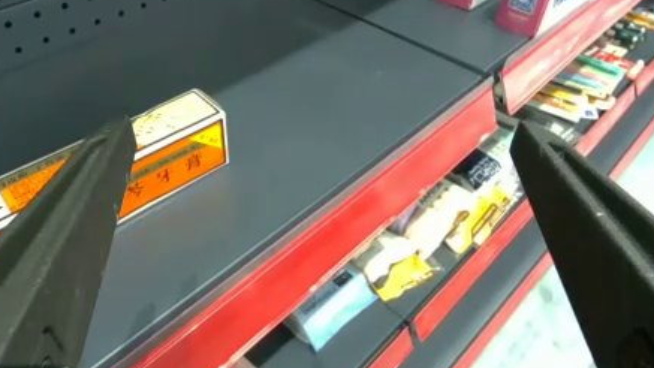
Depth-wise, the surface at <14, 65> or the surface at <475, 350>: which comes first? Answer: surface at <14, 65>
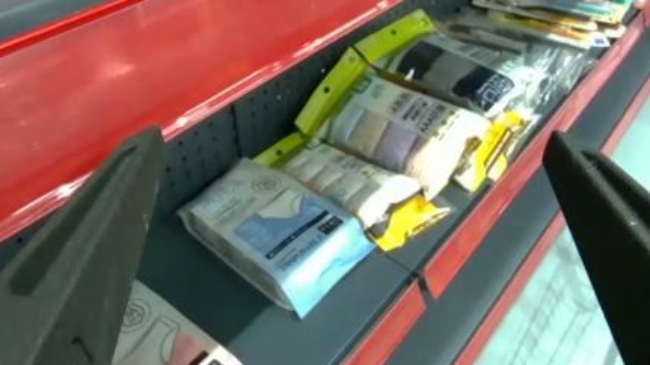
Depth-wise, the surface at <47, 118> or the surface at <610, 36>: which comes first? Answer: surface at <47, 118>
